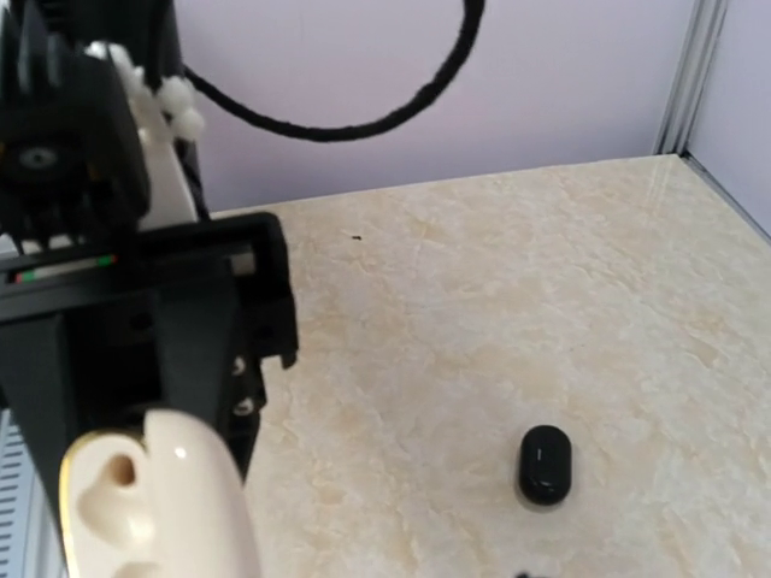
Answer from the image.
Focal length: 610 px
the black earbud width estimate (mm): 39
the black earbud camera distance (mm): 438
